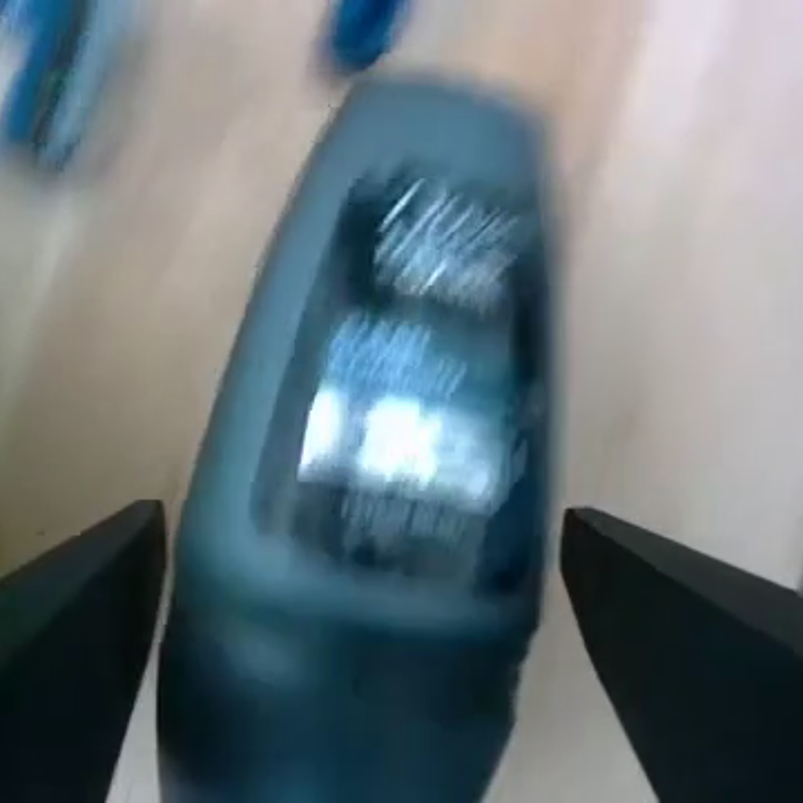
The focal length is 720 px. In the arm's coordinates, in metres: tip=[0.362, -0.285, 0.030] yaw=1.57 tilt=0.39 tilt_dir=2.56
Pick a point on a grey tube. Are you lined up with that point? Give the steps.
Grey tube: at (393, 424)
Where the gripper would land: (367, 534)
Offset right in the image ≈ -0.003 m
Offset up in the image ≈ 0.018 m
Image right, in the arm's axes = (cos(yaw), sin(yaw)) = (cos(1.57), sin(1.57)) = (0.001, 1.000)
Image up, in the arm's axes = (-sin(yaw), cos(yaw)) = (-1.000, 0.001)
Move = offset right × image right + offset up × image up = -0.003 × (0.001, 1.000) + 0.018 × (-1.000, 0.001) = (-0.018, -0.003) m
New position = tip + move = (0.362, -0.285) + (-0.018, -0.003) = (0.344, -0.288) m
Length of the move = √((-0.018)² + (-0.003)²) = 0.018 m
Lined up (within 0.02 m)? 0.018 < 0.02, so yes
